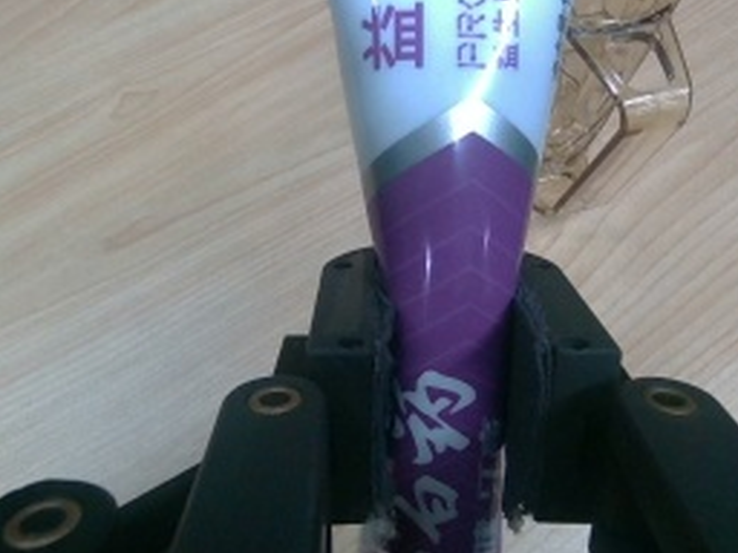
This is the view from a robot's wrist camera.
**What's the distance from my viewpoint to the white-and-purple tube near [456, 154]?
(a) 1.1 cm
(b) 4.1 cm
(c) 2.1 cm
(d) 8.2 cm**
(d) 8.2 cm

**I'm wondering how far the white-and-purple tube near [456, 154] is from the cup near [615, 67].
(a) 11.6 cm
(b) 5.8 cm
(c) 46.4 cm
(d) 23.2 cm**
(a) 11.6 cm

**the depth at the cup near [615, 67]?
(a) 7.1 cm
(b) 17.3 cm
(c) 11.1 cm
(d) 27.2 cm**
(b) 17.3 cm

